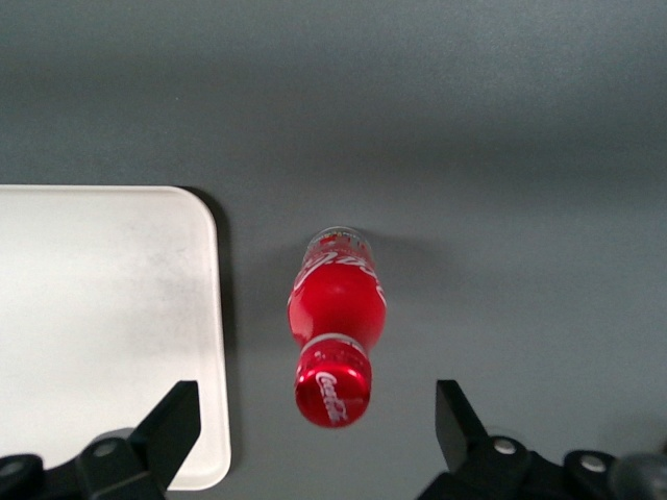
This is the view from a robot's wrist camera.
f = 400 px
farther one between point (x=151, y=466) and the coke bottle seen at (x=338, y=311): coke bottle seen at (x=338, y=311)
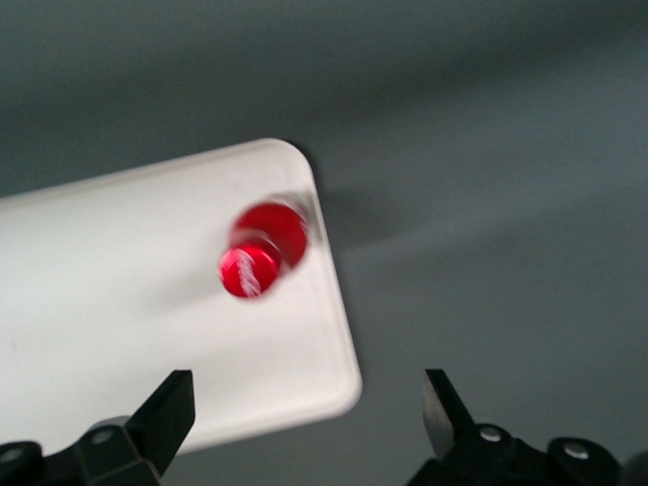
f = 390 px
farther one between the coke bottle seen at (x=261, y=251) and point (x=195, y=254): point (x=195, y=254)
